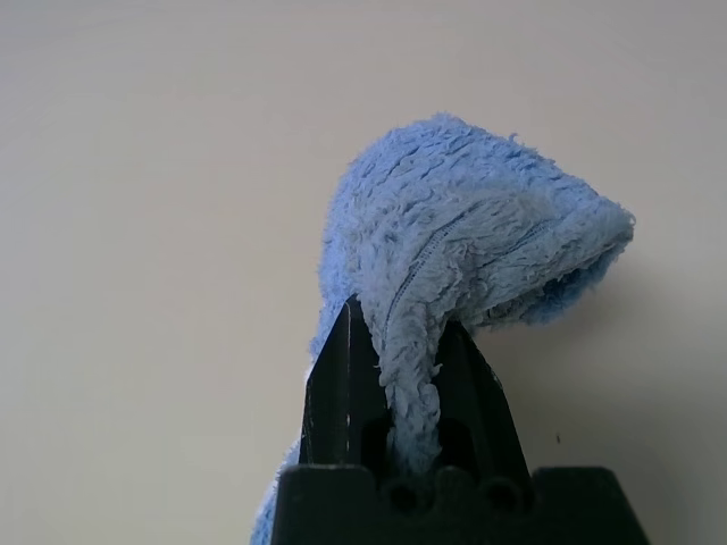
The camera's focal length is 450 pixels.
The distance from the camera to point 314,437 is 0.080 m.
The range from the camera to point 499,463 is 0.073 m.
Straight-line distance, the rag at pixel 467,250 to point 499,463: 0.048 m.
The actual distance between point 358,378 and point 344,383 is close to 0.003 m.
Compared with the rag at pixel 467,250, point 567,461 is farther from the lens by 0.060 m.
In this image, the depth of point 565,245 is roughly 0.105 m.
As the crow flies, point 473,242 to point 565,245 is 0.022 m.
